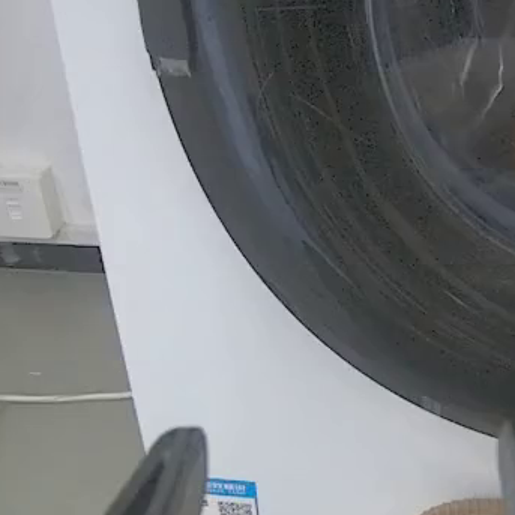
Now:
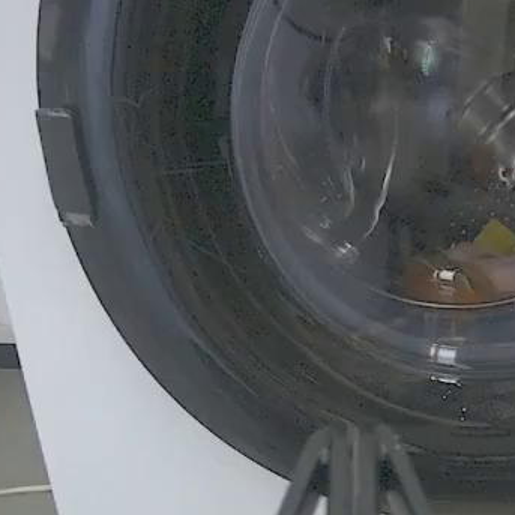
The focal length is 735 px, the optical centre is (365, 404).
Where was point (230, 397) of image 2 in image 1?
[341, 294]
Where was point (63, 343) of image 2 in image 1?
[150, 226]
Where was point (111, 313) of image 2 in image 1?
[207, 188]
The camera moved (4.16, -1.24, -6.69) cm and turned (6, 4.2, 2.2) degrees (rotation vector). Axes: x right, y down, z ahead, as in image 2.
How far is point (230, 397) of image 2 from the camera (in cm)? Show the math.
In image 1: (341, 294)
Lens distortion: small
With the camera's turn undone = (341, 294) rotated by (-6, -4.2, -2.2) degrees = (285, 373)
Parallax in x = 285 - 230 = 55 px
Pixels from centre = 285 - 365 = -80 px
Depth = (focal length × move right - pixels from centre × move ahead) / parallax = (735 × 4.16 - (-80) × (-6.69)) / 55 = (3057.6 - 535.2) / 55 = 2522.4 / 55 = 45.9 cm
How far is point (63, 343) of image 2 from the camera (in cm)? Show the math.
In image 1: (150, 226)
Lens distortion: small
With the camera's turn undone = (150, 226) rotated by (-6, -4.2, -2.2) degrees = (90, 312)
Parallax in y = 312 - 343 = -31 px
Pixels from centre = 312 - 404 = -92 px
Depth = (focal length × move down - pixels from centre × move ahead) / parallax = (735 × (-1.24) - (-92) × (-6.69)) / (-31) = (-911.4 - 615.48) / (-31) = -1526.88 / (-31) = 49.3 cm
